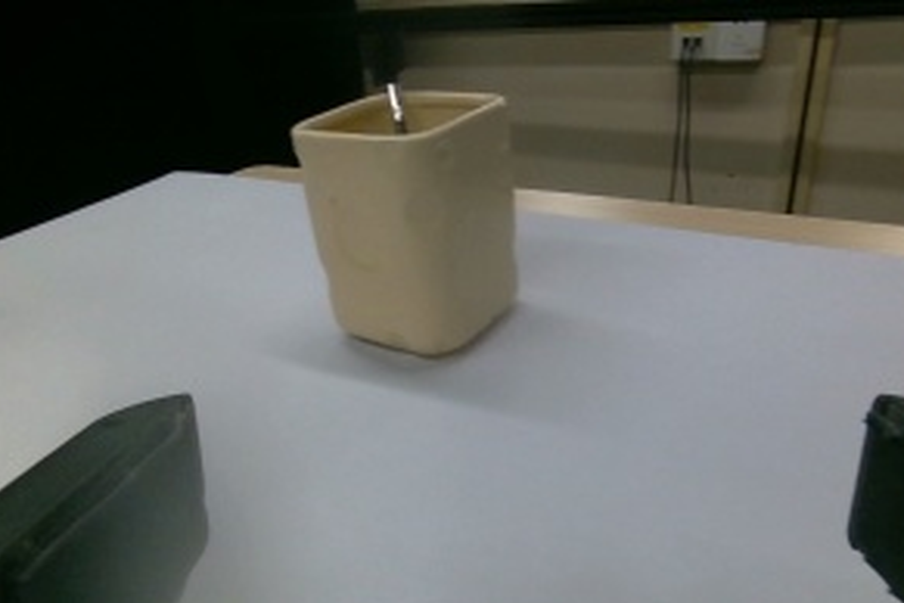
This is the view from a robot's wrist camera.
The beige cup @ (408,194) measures 3.8 inches across.
